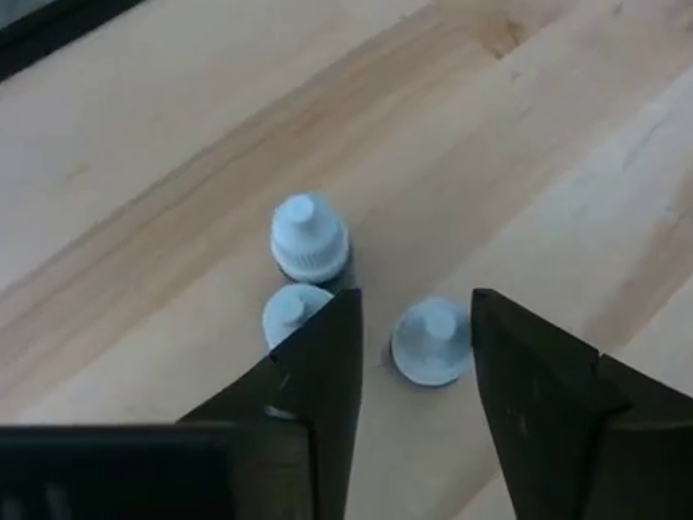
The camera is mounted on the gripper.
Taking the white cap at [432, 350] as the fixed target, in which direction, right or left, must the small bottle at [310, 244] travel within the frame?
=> right
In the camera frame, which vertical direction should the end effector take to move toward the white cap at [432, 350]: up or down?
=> down
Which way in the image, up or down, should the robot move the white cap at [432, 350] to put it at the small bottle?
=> up
